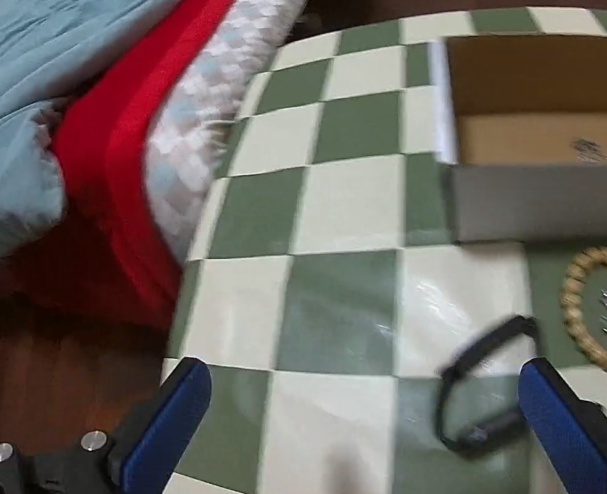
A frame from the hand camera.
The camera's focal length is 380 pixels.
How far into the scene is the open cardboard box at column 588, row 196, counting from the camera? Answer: 0.148 m.
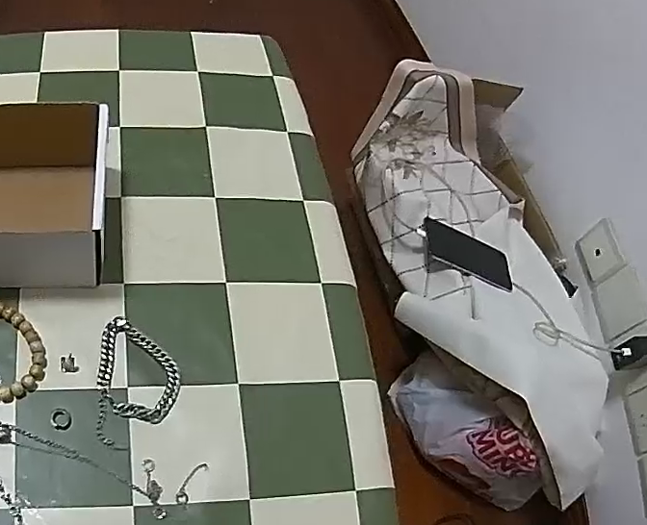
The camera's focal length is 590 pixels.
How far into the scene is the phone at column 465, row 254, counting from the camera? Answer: 0.850 m.
